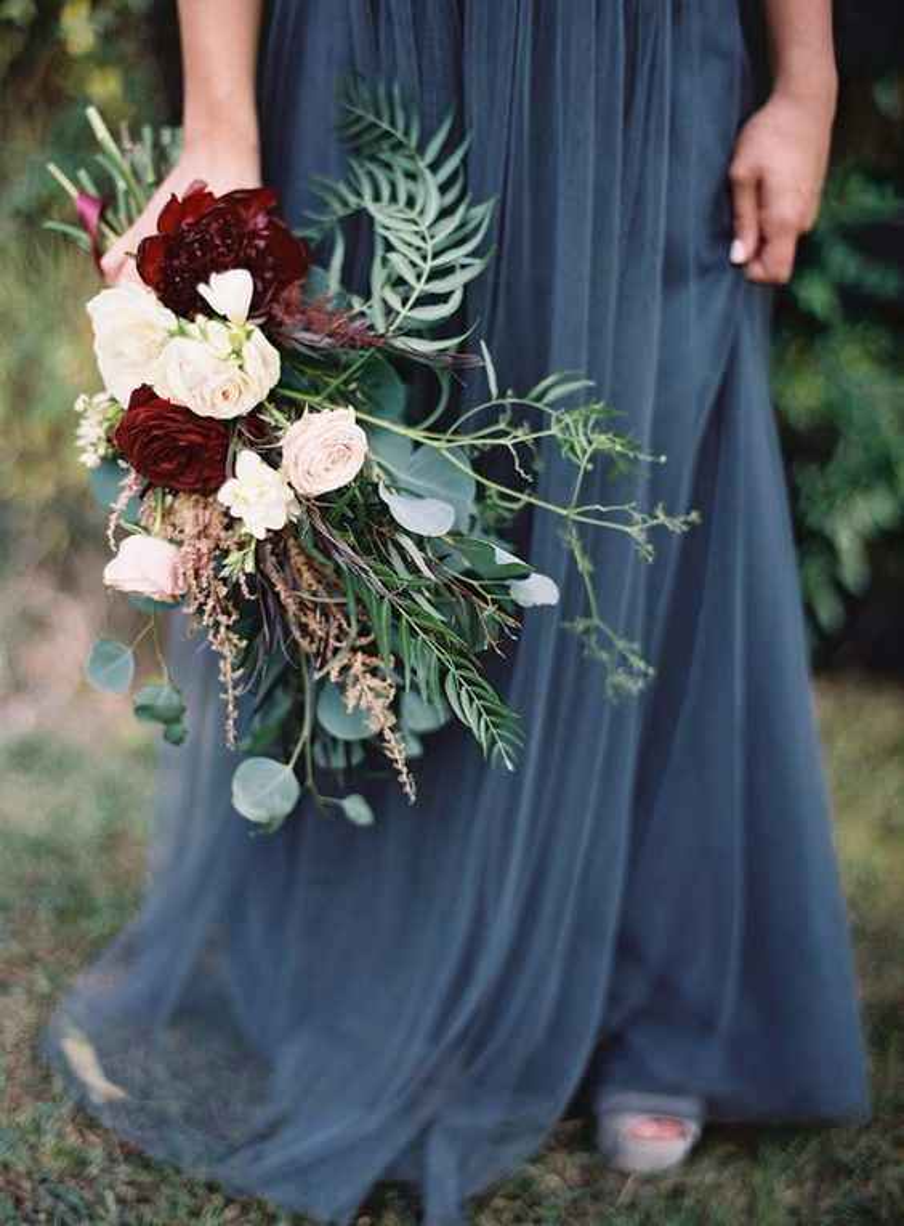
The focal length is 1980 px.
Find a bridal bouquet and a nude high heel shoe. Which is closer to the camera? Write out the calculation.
Bridal bouquet: pixel (326, 459), depth ≈ 130.3 cm
Nude high heel shoe: pixel (646, 1130), depth ≈ 159.1 cm
Depths: 130.3 < 159.1
Closer: bridal bouquet
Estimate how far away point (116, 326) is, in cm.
134.5
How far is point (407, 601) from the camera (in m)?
1.332
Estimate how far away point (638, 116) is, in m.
1.461
